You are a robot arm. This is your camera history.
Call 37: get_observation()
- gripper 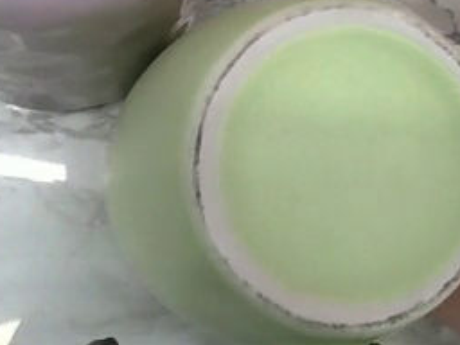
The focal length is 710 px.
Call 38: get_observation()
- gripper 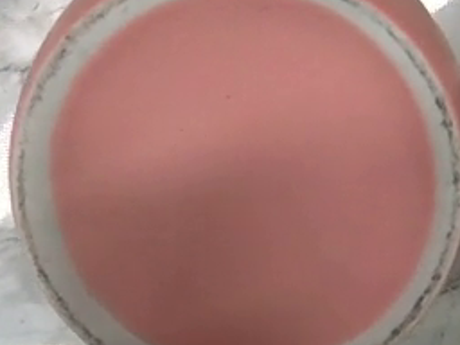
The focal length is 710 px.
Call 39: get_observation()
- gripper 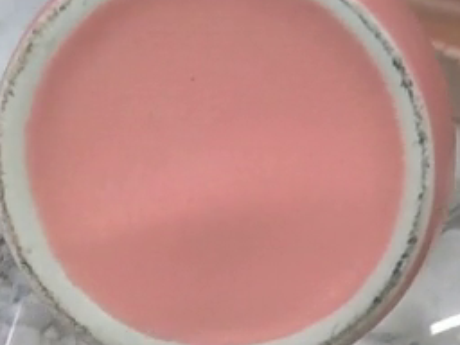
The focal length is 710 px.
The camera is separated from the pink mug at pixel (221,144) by 92mm.
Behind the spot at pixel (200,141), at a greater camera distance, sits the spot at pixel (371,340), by 265mm.
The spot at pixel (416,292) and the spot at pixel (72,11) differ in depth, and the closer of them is the spot at pixel (72,11).
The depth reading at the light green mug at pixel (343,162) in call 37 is 113mm.
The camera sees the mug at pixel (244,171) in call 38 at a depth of 92mm.
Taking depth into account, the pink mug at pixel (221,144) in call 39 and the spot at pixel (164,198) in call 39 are 11mm apart.
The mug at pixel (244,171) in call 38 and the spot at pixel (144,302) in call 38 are 23mm apart.
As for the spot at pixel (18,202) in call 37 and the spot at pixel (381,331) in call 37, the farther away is the spot at pixel (18,202) in call 37.
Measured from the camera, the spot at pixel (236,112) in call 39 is 92mm away.
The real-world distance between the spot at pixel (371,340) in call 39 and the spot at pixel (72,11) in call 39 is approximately 300mm.
